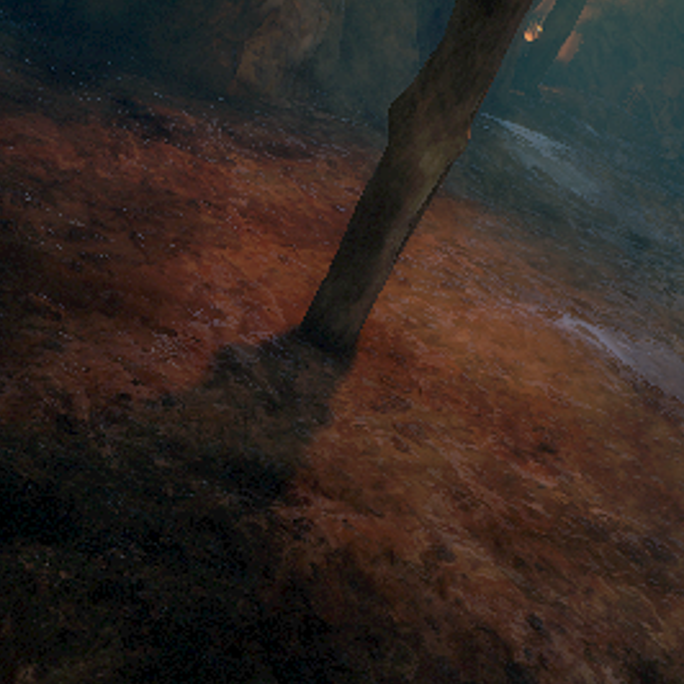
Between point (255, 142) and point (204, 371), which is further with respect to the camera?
point (255, 142)

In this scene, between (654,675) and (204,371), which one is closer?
(654,675)

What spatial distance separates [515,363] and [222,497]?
3.15 metres

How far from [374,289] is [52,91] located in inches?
153

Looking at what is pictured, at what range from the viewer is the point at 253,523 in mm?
3387

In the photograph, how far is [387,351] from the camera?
554 centimetres

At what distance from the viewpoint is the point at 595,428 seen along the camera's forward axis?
19.1 feet

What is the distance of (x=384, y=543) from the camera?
3683mm

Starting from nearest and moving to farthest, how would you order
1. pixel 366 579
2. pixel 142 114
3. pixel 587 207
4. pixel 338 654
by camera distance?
pixel 338 654, pixel 366 579, pixel 142 114, pixel 587 207

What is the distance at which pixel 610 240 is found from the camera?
394 inches

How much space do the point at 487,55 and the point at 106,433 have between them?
2.66 m

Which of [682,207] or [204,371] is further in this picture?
[682,207]

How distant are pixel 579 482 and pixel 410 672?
7.99 ft

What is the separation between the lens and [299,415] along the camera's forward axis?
175 inches

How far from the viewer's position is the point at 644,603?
14.2ft

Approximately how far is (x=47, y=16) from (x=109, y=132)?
2925mm

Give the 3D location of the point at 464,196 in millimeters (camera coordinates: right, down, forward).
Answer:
(1188, -1469, 9369)

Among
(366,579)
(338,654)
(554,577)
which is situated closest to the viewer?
(338,654)

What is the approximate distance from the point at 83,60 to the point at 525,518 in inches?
248

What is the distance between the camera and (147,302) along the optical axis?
4782 millimetres

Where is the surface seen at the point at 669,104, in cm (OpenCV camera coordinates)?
(723, -527, 2159)

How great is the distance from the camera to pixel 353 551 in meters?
3.52

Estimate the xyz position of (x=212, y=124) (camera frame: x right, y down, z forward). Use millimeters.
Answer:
(-1292, -2020, 8022)
